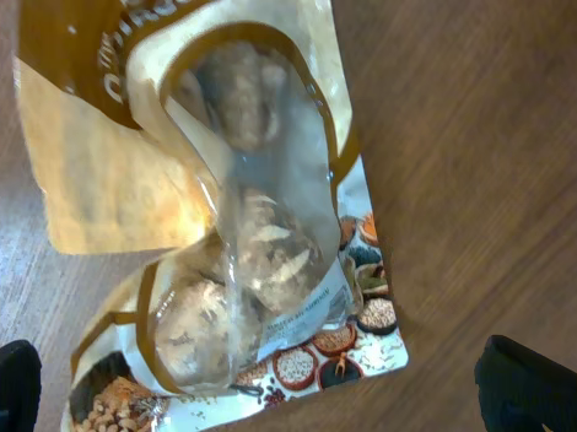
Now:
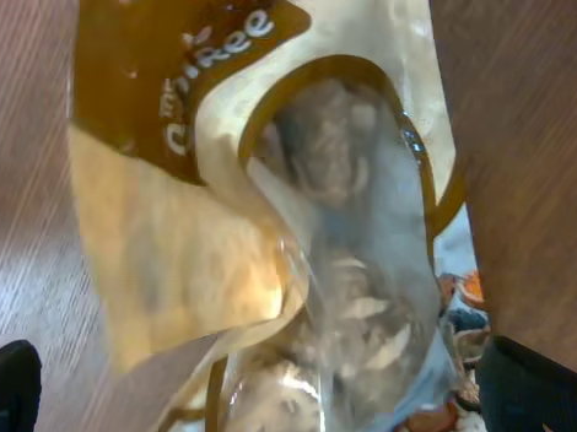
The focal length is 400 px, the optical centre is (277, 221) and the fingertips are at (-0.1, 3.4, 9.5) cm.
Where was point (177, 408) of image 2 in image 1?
[111, 311]
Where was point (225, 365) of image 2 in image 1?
[154, 280]
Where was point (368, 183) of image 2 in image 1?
[280, 135]
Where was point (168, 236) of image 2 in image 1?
[104, 163]
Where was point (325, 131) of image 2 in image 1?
[238, 85]
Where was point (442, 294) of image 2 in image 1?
[343, 232]
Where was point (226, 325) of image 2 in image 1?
[155, 246]
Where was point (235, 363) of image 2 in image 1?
[163, 280]
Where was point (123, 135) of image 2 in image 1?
[64, 77]
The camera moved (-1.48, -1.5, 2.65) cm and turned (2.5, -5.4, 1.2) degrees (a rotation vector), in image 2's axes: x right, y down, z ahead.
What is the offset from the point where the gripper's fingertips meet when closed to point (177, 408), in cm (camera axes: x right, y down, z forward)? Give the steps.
In image 1: (111, 311)
Lens distortion: small
Corrected for the turn = (111, 311) rotated by (-2.5, 5.4, -1.2) degrees = (154, 329)
Shift in y = 329 - 408 = -79 px
Pixels from centre = 329 - 221 = 108 px
Depth = (focal length * move down - pixels from centre * move ahead) / shift = (400 * (-1.5) - 108 * 2.65) / (-79) = (-600 - 286.2) / (-79) = -886.2 / (-79) = 11.2 cm
Right of the camera = (x - centre x) * depth / focal length = (177 - 277) * 11.2 / 400 = -2.8 cm
Down from the camera = (y - centre y) * depth / focal length = (408 - 221) * 11.2 / 400 = 5.2 cm
From the fingertips = (right, down, depth) - fingertips = (-2.8, 5.2, 11.2) - (-0.1, 3.4, 9.5) = (-2.7, 1.8, 1.7) cm
Between the fingers? no
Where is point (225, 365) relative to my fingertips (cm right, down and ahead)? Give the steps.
In image 1: (154, 280)
Lens distortion: small
Corrected for the turn = (154, 280) rotated by (-2.5, 5.4, -1.2) degrees = (195, 298)
Shift in y = 298 - 365 = -67 px
Pixels from centre = 298 - 221 = 77 px
Depth = (focal length * move down - pixels from centre * move ahead) / shift = (400 * (-1.5) - 77 * 2.65) / (-67) = (-600 - 204.05) / (-67) = -804.05 / (-67) = 12.0 cm
Right of the camera = (x - centre x) * depth / focal length = (225 - 277) * 12.0 / 400 = -1.6 cm
Down from the camera = (y - centre y) * depth / focal length = (365 - 221) * 12.0 / 400 = 4.3 cm
From the fingertips = (right, down, depth) - fingertips = (-1.6, 4.3, 12.0) - (-0.1, 3.4, 9.5) = (-1.5, 0.9, 2.5) cm
Between the fingers? no
